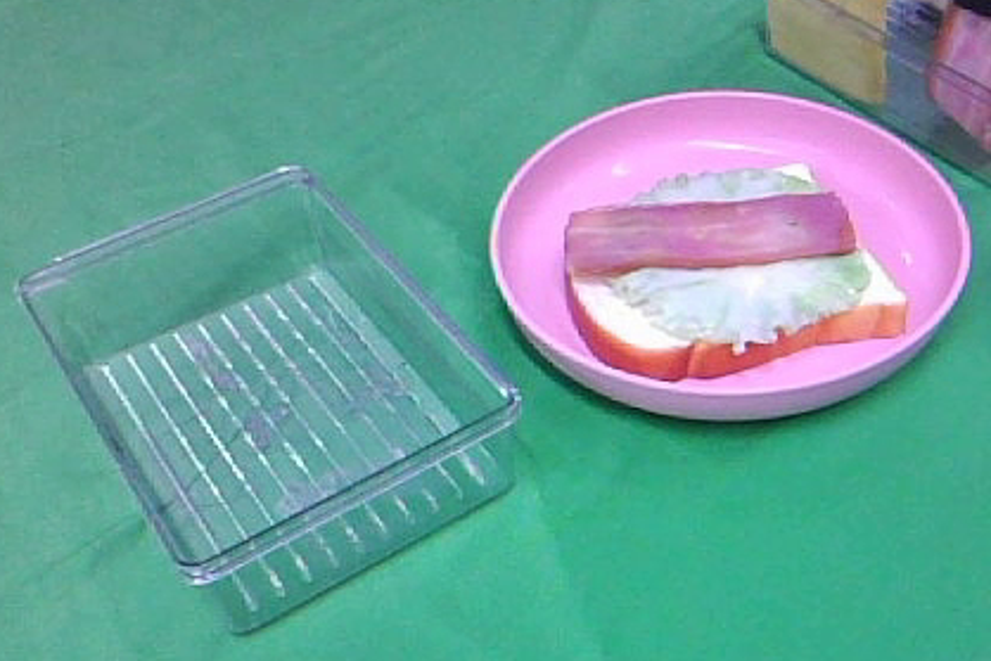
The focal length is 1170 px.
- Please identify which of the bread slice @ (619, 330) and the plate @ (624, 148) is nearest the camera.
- the bread slice
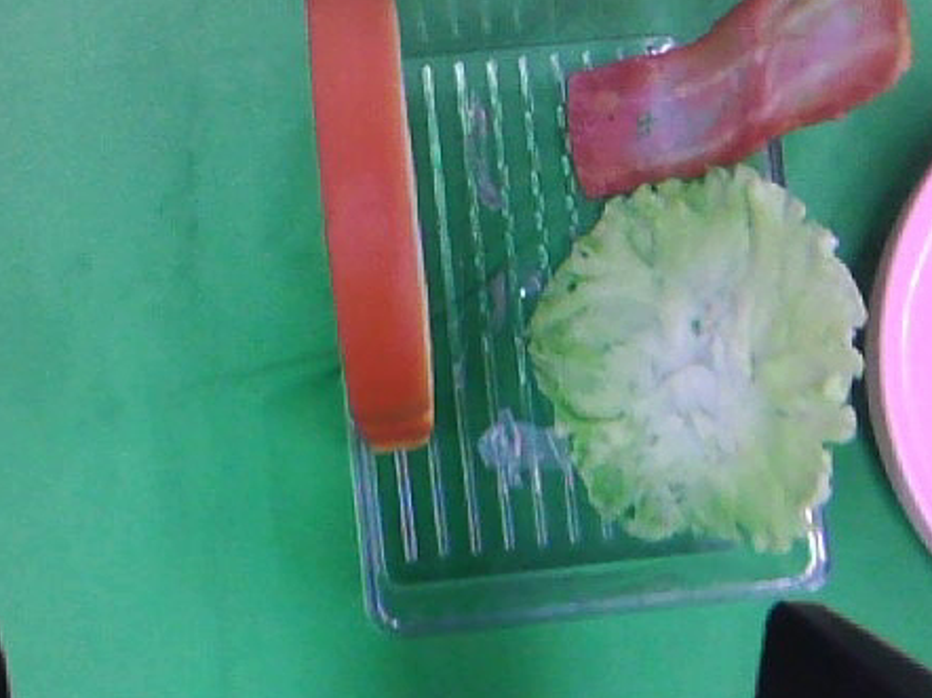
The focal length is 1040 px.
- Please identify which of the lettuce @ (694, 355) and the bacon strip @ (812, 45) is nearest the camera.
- the bacon strip
